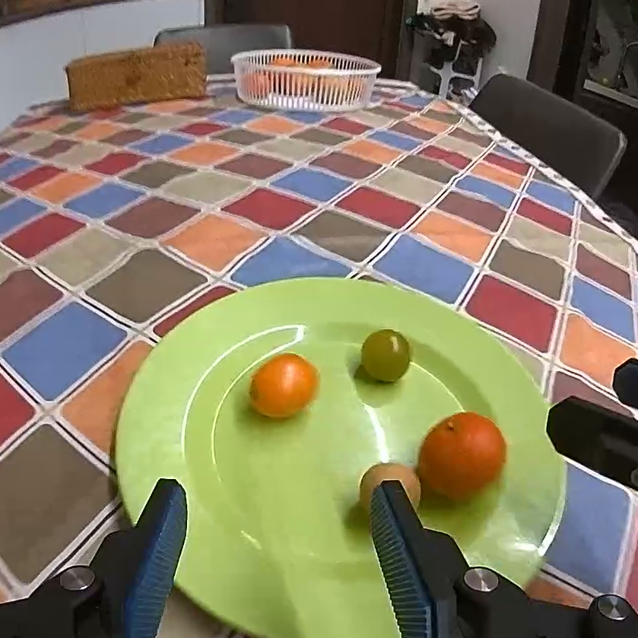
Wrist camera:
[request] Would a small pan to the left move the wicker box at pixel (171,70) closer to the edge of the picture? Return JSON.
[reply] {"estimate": "no"}
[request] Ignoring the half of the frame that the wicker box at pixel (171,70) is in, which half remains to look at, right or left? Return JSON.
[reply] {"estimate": "right"}
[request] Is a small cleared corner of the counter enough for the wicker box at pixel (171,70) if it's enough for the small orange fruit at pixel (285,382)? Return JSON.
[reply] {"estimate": "no"}
